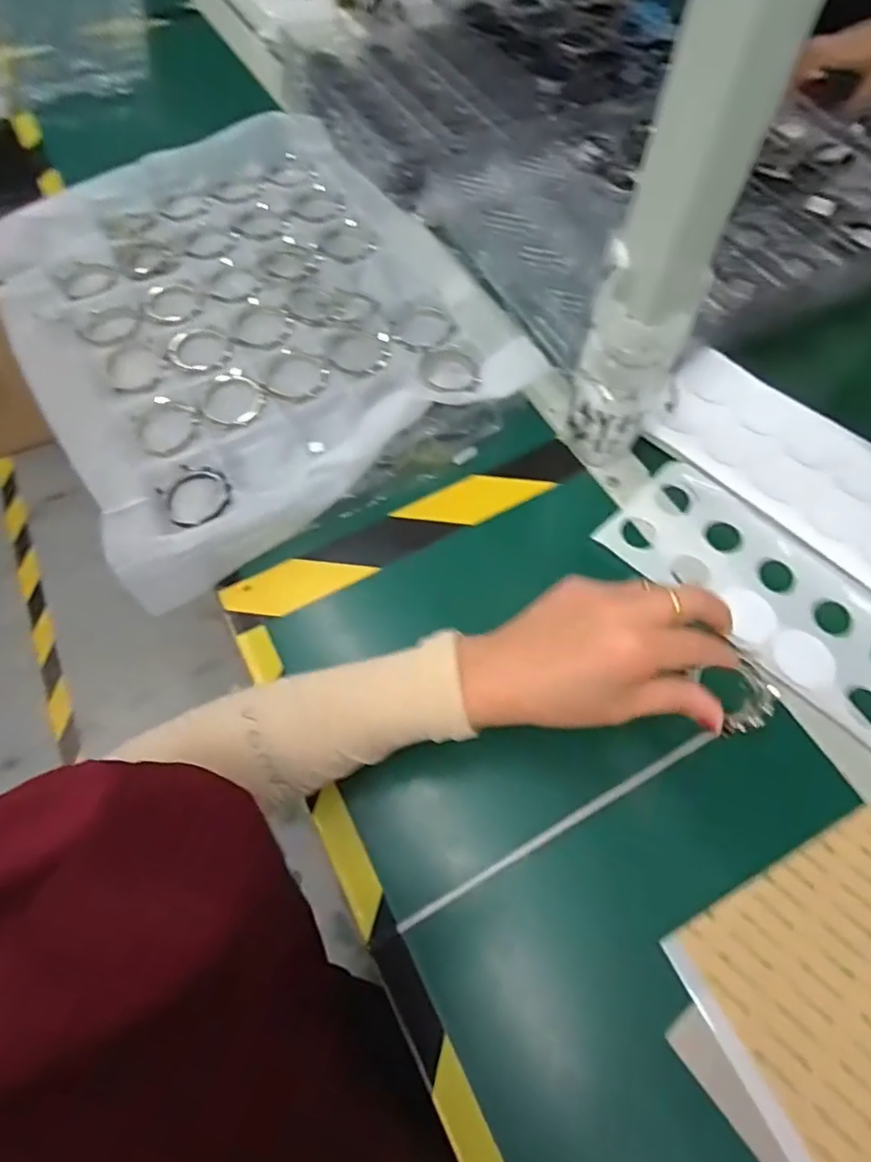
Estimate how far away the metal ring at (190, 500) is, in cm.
43.3
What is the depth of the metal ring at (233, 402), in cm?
47.7
